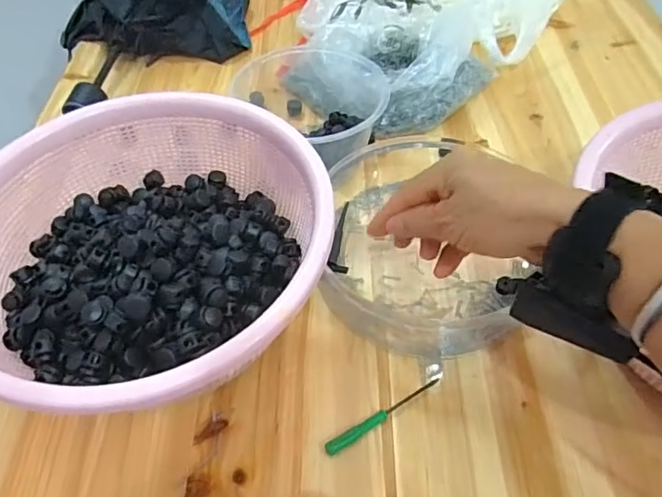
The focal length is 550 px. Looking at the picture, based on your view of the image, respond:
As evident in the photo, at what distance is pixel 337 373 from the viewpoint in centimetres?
41.7

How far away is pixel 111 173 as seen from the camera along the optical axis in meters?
0.577

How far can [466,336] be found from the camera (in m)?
0.426

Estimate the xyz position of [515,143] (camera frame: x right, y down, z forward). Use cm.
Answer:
(19.4, -11.1, 57.8)

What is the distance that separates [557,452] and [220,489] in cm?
23.1

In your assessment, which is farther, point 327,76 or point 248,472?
point 327,76

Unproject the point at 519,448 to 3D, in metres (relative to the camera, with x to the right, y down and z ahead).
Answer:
(0.129, 0.137, 0.378)

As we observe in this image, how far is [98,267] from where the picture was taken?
1.342 ft

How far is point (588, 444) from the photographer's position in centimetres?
37.8

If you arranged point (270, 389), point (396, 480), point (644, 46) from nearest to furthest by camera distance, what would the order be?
point (396, 480) → point (270, 389) → point (644, 46)

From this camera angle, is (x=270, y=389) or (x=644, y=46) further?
(x=644, y=46)

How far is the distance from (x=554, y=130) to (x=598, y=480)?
0.364 m

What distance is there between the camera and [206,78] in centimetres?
67.9

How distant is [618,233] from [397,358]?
0.206 metres

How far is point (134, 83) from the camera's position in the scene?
666 millimetres

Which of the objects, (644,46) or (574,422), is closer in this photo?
(574,422)

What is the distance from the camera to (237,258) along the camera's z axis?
422 millimetres

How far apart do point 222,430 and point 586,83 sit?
549mm

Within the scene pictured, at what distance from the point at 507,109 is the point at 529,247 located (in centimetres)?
36.7

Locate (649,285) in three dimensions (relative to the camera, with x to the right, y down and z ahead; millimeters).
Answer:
(145, 17, 251)

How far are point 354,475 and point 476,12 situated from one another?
518mm

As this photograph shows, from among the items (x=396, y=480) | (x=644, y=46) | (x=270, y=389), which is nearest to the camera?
(x=396, y=480)

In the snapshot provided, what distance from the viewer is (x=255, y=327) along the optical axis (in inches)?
12.85
